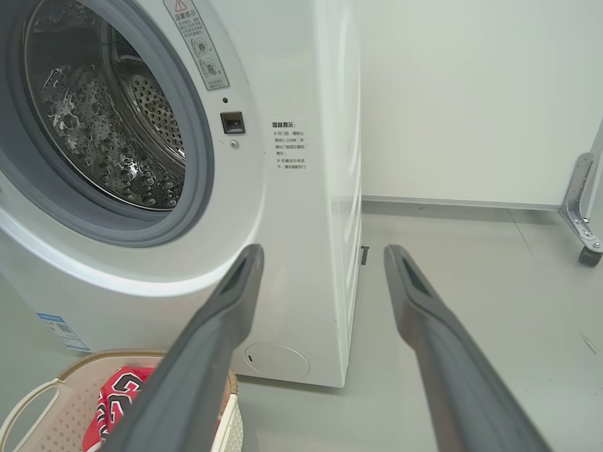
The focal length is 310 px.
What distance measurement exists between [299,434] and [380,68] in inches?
30.06

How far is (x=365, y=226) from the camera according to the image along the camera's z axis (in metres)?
0.909

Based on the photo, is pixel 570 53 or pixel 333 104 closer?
pixel 333 104

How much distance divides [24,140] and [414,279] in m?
0.534

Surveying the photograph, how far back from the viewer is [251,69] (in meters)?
0.244

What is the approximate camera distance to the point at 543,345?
1.764 ft

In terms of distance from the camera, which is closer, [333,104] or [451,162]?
[333,104]

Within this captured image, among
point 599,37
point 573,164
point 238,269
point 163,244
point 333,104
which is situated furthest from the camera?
point 573,164

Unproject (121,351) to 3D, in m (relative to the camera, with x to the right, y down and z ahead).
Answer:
(-0.268, 0.188, 0.460)

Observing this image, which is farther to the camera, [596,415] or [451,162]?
[451,162]

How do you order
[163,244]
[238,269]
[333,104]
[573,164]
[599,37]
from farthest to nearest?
[573,164]
[599,37]
[163,244]
[333,104]
[238,269]

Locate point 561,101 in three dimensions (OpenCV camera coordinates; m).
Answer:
(0.589, -0.284, 0.664)

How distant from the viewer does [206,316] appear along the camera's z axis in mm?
73

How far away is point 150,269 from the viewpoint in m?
0.442

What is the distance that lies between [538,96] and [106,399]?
98.8 centimetres

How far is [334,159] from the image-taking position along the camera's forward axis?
11.54 inches

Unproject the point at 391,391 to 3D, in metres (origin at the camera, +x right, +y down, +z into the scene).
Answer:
(0.147, 0.273, 0.502)

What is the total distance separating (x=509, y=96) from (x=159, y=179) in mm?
817

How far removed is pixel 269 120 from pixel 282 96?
23mm

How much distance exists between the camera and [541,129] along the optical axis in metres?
0.706

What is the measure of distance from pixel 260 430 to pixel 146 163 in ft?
1.905

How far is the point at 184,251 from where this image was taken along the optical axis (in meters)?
0.408

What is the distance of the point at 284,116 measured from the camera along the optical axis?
260 mm
